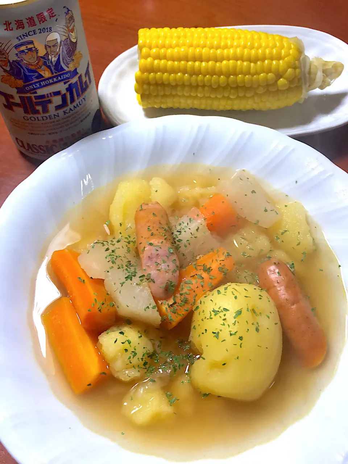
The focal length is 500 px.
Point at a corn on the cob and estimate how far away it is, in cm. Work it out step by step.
Pixel: (225, 69)
Edge pixels: (139, 66), (339, 73)
Apparent size = sqrt((339 - 139)^2 + (73 - 66)^2) = 200 px
True size: about 15.7 cm
Distance from the camera = focal length * true size / apparent size = 500 * 15.7 / 200 = 39.2 cm
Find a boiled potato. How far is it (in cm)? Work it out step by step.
Pixel: (236, 342)
Edge pixels: (233, 398), (239, 283)
Apparent size = sqrt((239 - 233)^2 + (398 - 283)^2) = 115 px
True size: about 6.4 cm
Distance from the camera = focal length * true size / apparent size = 500 * 6.4 / 115 = 27.8 cm
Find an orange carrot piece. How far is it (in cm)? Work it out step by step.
Pixel: (74, 347)
Edge pixels: (53, 303), (92, 386)
Apparent size = sqrt((92 - 53)^2 + (386 - 303)^2) = 92 px
True size: about 5.3 cm
Distance from the camera = focal length * true size / apparent size = 500 * 5.3 / 92 = 28.8 cm
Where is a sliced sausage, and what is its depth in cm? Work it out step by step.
Pixel: (293, 311)
Edge pixels: (268, 261), (319, 363)
Apparent size = sqrt((319 - 268)^2 + (363 - 261)^2) = 114 px
True size: about 6.7 cm
Distance from the camera = focal length * true size / apparent size = 500 * 6.7 / 114 = 29.4 cm
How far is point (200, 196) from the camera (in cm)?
36.4
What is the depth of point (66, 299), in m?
0.309
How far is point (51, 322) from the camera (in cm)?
30.0
